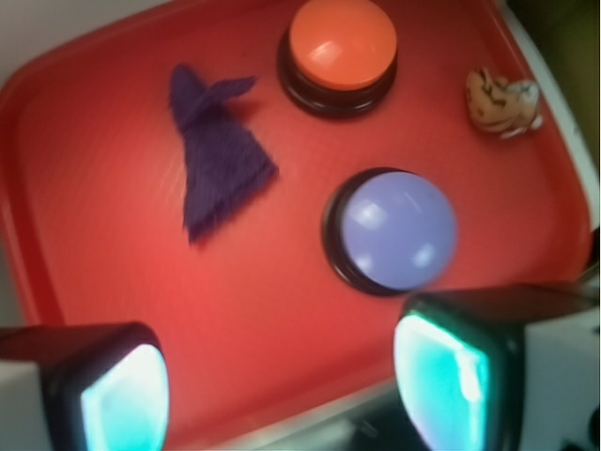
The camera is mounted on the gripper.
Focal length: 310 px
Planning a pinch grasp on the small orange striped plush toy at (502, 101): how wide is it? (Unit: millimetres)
Maybe 50 millimetres.

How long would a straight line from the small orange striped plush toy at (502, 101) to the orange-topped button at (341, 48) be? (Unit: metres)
I get 0.118 metres.

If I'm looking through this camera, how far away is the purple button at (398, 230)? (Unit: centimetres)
I'd say 18.6 centimetres.

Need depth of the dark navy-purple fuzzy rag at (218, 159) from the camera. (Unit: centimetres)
Somewhere near 20.8 centimetres.

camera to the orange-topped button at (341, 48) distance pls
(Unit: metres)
Depth: 0.190 metres.

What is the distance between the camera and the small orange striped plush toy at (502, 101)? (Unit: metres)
0.202 metres or so.

